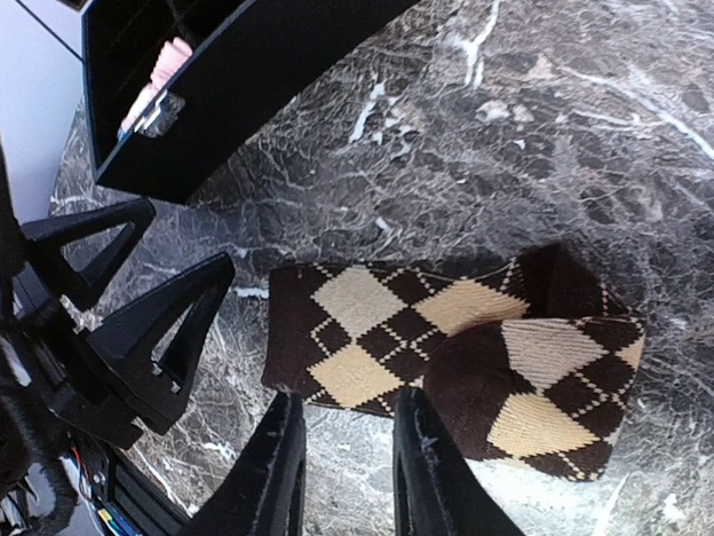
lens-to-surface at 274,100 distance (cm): 22.5
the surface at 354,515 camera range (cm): 19.5
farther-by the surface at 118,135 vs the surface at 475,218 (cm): 4.0
